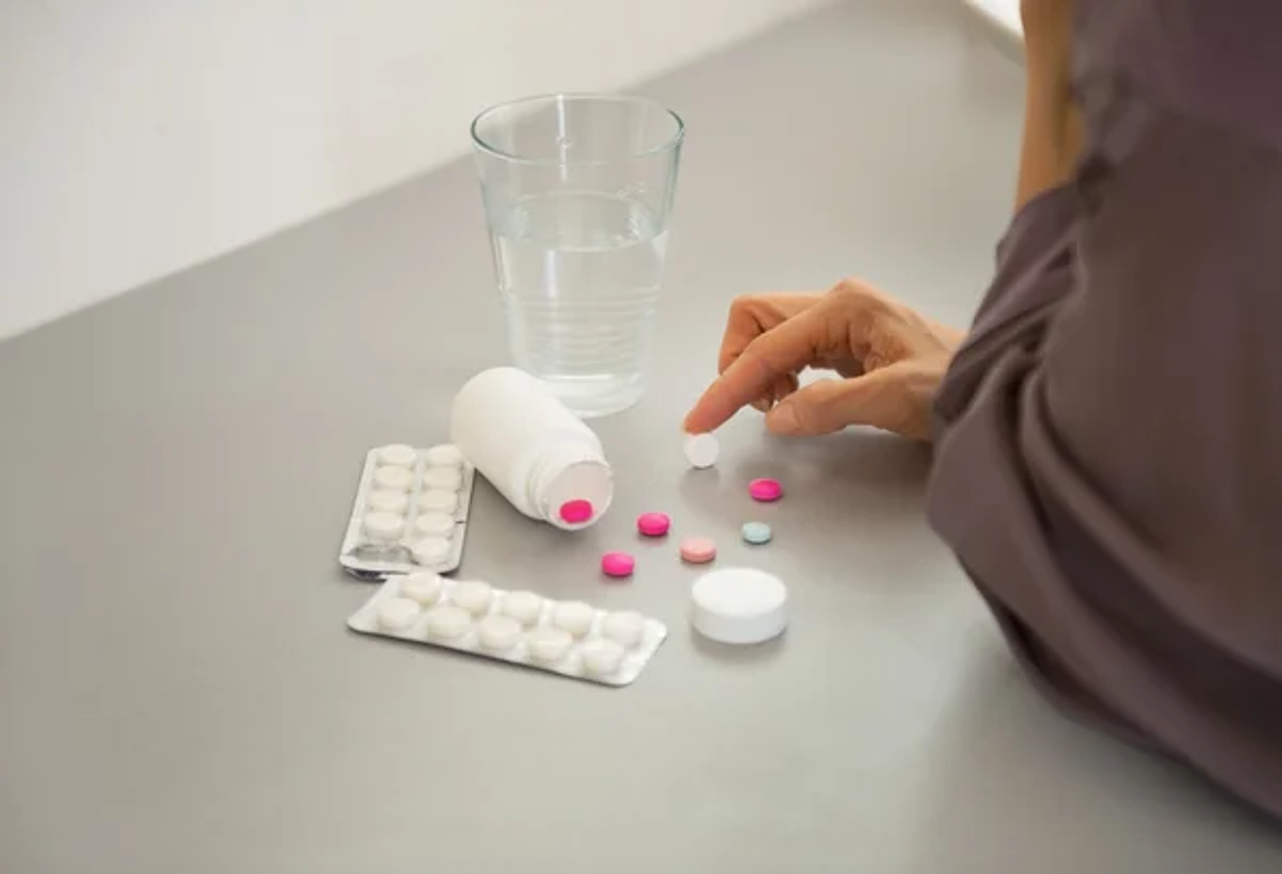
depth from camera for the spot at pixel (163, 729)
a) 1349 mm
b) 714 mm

b

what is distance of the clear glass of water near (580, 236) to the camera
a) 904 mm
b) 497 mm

a

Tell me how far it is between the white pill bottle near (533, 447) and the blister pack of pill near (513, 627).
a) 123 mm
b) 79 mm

b

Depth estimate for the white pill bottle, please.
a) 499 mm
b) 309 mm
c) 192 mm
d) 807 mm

d

